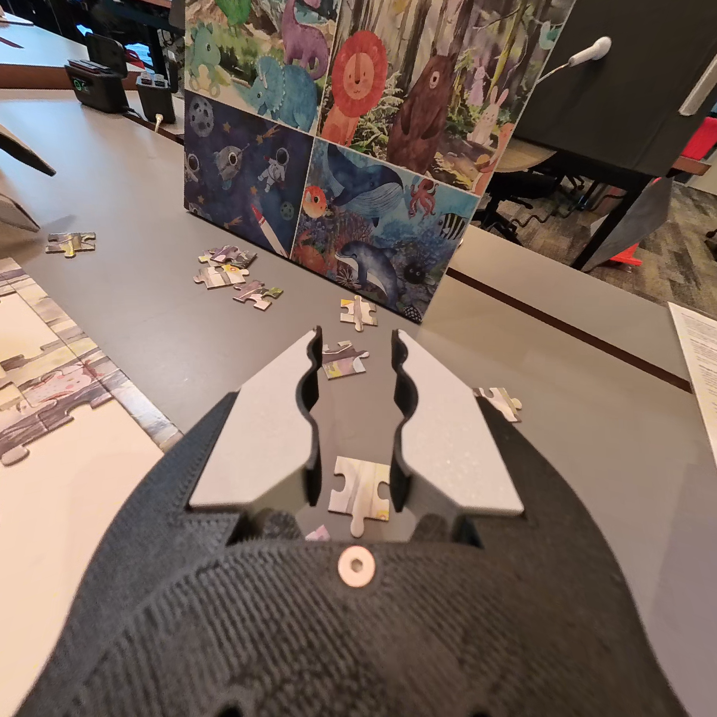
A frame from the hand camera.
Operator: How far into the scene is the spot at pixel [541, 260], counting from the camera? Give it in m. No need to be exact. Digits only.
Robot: 0.4
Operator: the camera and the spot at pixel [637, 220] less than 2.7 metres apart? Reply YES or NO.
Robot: YES.
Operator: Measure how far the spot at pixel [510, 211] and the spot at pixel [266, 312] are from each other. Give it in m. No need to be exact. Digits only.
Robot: 3.1
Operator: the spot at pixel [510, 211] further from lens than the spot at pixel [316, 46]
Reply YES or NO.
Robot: YES.
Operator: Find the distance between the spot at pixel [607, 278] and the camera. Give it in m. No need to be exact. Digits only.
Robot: 2.1
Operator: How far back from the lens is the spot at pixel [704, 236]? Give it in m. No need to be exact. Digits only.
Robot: 3.3
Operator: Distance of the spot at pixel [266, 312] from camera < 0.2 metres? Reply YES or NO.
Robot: NO.
